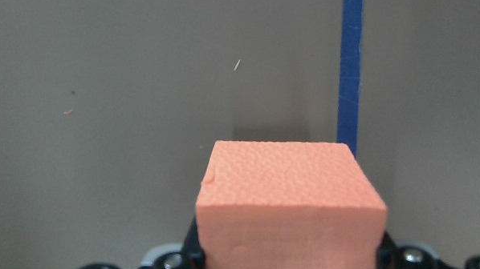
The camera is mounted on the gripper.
(1) the block less than 2.5 inches from the end effector fingertips
Answer yes or no.
Solution: yes
